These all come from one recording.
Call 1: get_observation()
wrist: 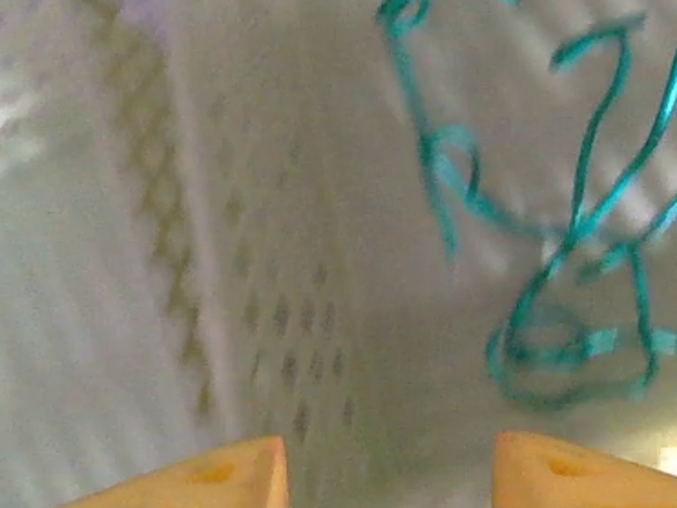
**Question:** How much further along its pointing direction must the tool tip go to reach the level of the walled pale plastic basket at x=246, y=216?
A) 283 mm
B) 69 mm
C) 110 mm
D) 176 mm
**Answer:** C

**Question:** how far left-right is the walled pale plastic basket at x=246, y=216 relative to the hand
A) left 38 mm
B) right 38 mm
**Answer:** A

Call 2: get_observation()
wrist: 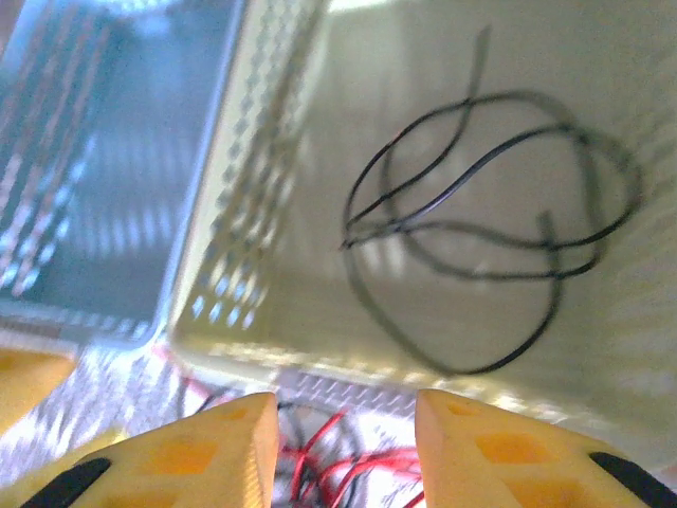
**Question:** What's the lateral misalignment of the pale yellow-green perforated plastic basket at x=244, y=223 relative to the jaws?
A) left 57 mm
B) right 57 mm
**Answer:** A

